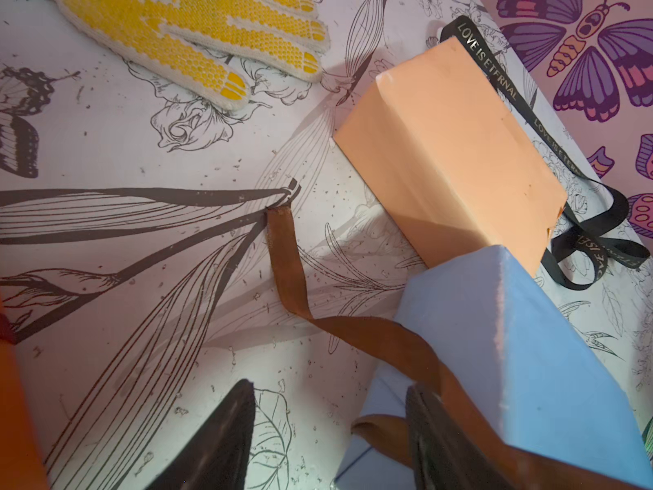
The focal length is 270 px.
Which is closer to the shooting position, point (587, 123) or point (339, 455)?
point (339, 455)

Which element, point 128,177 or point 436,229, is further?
point 436,229

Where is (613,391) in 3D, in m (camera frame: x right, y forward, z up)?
(0.156, 0.147, -0.075)

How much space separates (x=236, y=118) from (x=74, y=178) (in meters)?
0.10

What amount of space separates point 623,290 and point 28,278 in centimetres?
58.5

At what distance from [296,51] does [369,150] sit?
0.340ft

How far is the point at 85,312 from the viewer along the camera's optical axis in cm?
13.8

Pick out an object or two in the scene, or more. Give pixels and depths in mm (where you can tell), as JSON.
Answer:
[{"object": "black lettered ribbon", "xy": [589, 237], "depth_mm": 319}, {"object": "table", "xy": [224, 359], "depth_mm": 156}, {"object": "blue box", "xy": [548, 361]}]

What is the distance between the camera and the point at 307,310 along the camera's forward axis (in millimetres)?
182

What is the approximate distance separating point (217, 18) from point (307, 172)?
0.13 metres

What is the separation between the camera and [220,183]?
0.18m

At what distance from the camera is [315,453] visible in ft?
0.53

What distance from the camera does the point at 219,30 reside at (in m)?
0.20

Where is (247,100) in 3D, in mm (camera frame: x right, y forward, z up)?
(-57, 200, 99)

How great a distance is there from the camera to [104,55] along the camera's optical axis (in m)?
0.17

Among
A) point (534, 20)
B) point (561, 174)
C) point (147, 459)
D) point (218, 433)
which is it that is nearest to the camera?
point (218, 433)

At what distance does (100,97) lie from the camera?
6.51 inches

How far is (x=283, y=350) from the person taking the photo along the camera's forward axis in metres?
0.17
